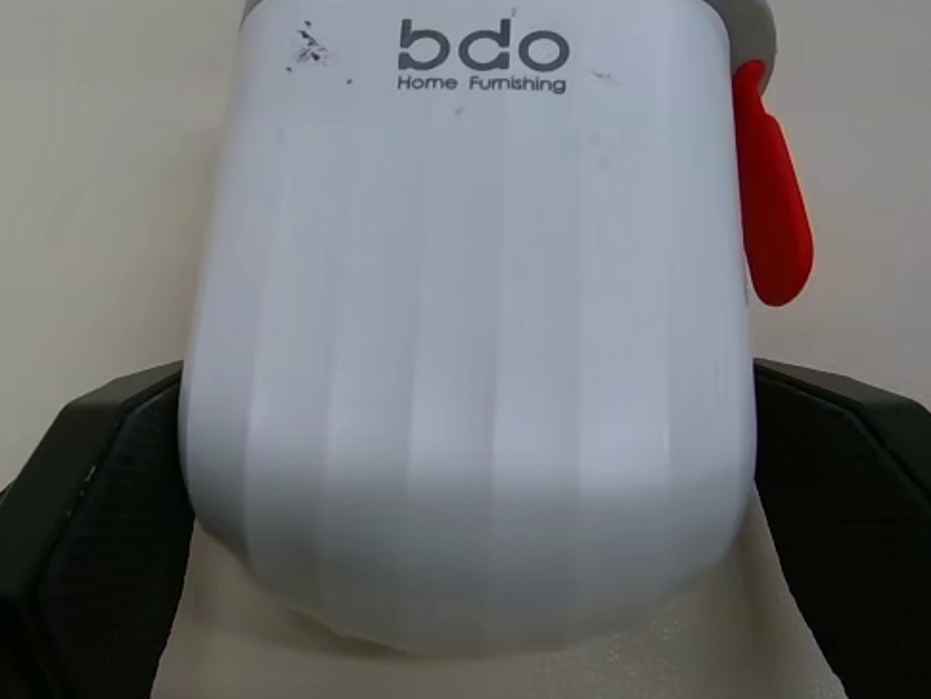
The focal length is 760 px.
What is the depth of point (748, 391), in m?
0.074
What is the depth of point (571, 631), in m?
0.073
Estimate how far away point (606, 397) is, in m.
0.069
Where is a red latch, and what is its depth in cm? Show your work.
Location: (778, 236)
Opposite edges: (759, 63), (786, 302)
Apparent span = √((786 − 759)² + (302 − 63)²) = 241 px
Physical span ≈ 3.2 cm
Distance = focal length × physical span ÷ apparent span = 760 × 3.2 ÷ 241 = 10.1 cm
